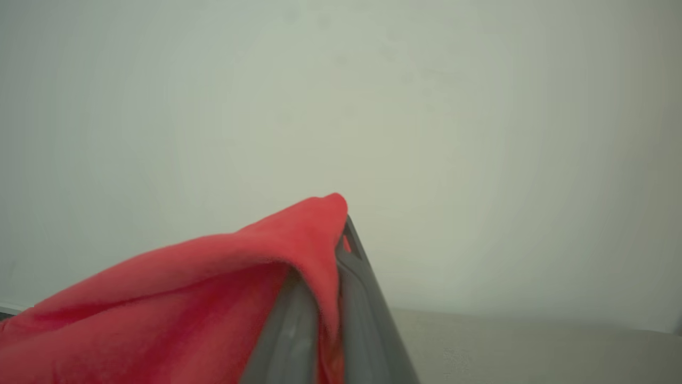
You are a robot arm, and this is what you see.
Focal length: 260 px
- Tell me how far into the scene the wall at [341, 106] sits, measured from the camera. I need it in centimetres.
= 55.0
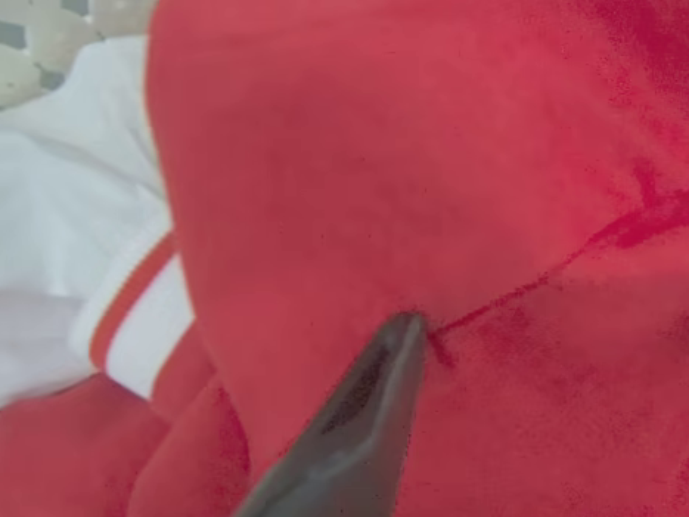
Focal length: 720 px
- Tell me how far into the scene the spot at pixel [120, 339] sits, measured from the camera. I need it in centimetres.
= 13.2
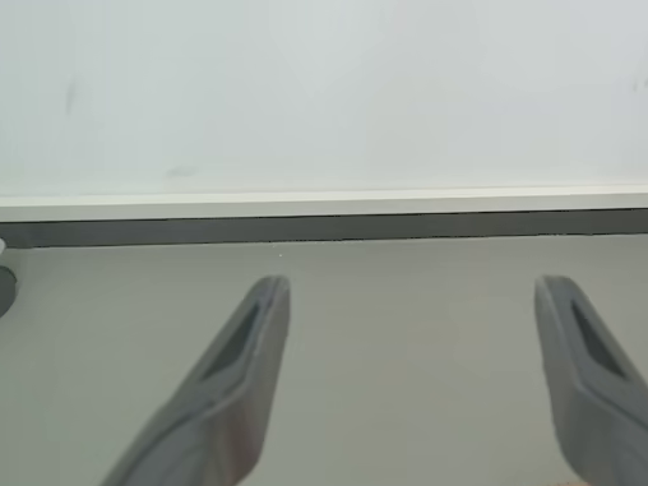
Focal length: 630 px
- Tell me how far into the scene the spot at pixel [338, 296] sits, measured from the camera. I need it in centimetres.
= 65.1
